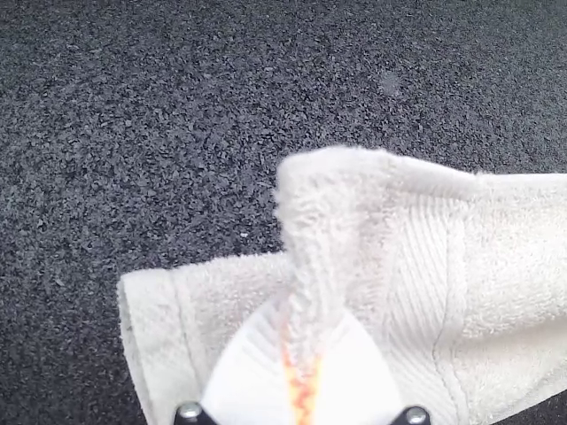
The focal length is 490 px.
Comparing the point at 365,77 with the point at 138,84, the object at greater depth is the point at 365,77.
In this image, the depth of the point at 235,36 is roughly 19.8 cm.
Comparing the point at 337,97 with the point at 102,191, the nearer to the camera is the point at 102,191.
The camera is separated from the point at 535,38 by 27.9 cm.
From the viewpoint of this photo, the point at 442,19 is 24.7 cm away.
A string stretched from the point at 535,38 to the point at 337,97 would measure 17.7 cm.
